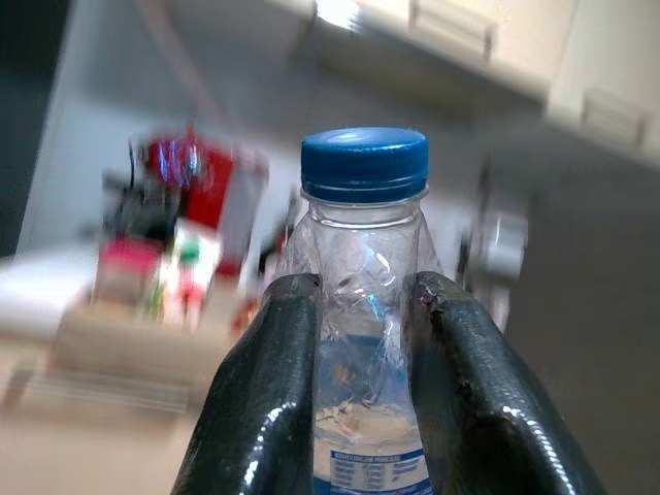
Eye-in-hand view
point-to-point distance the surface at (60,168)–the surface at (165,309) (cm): 62
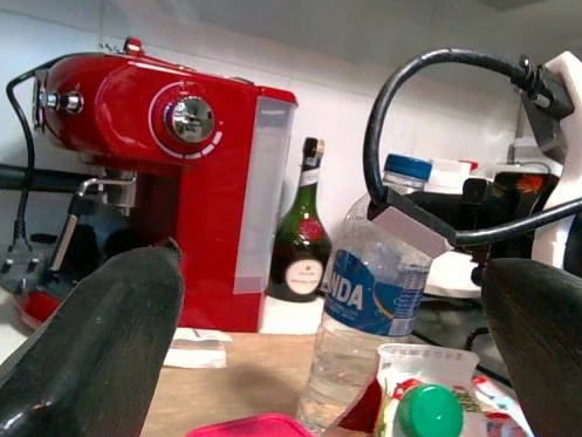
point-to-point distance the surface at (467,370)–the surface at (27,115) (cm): 52
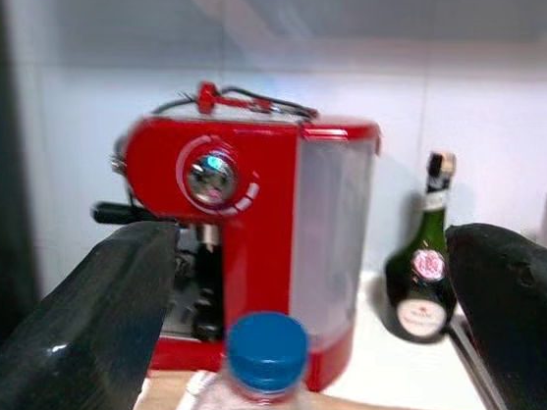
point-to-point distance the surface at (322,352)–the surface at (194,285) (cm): 17
